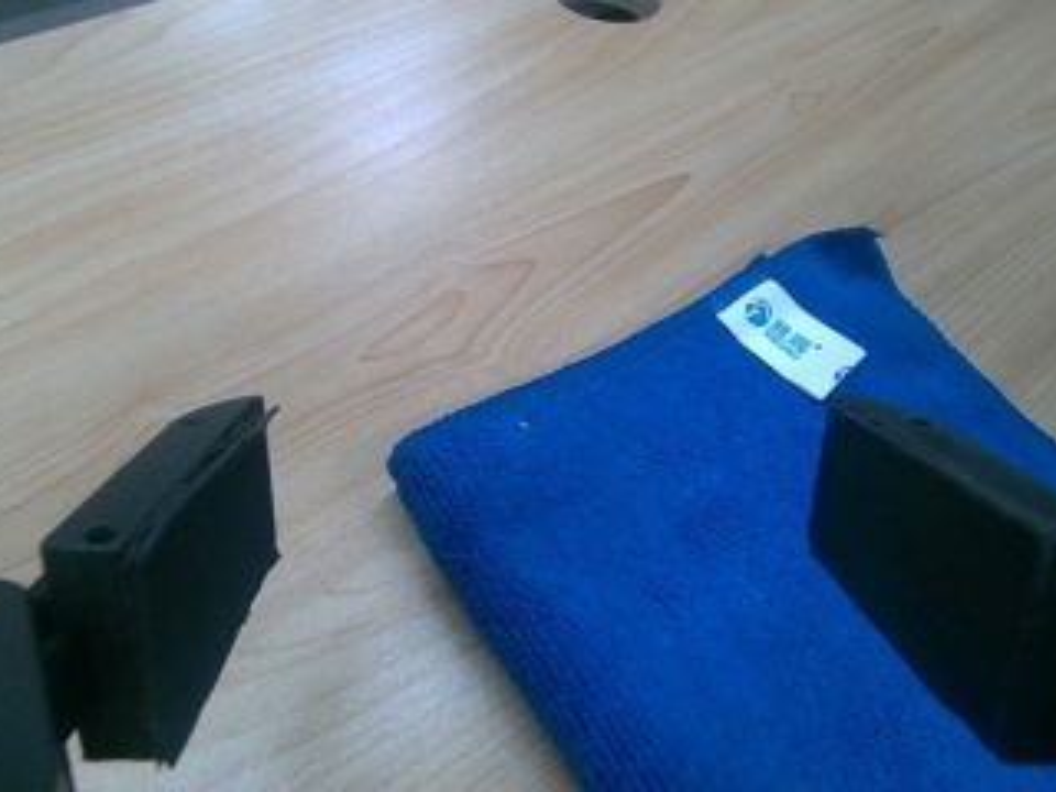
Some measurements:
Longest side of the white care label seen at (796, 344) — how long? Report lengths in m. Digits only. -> 0.034
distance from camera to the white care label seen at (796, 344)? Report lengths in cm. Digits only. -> 19.3
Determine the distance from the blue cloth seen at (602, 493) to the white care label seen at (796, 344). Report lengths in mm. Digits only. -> 74
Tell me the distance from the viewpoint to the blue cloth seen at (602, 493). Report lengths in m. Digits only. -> 0.166
